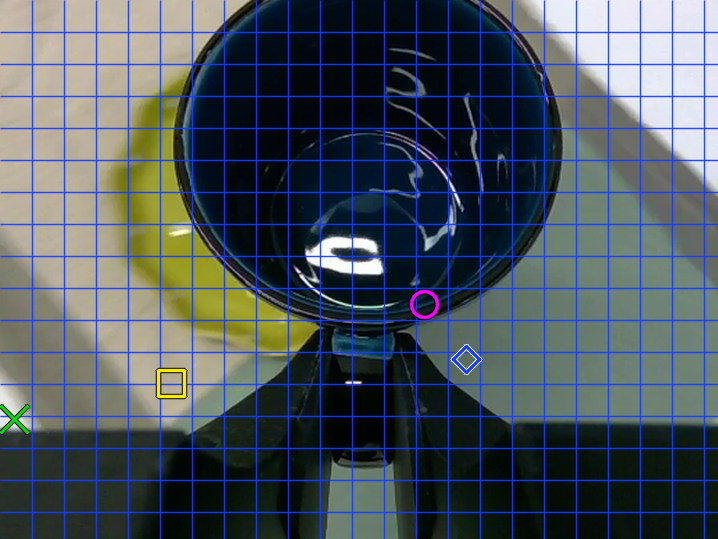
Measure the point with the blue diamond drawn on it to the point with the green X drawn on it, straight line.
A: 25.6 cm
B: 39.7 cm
A
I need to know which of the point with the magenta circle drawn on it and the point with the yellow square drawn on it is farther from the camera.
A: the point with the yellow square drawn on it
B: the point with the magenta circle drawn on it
A
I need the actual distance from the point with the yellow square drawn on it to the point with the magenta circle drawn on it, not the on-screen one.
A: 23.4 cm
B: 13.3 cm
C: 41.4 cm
A
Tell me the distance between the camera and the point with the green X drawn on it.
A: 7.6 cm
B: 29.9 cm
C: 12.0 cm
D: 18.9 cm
B
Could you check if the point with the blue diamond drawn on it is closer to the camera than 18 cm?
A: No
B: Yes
A
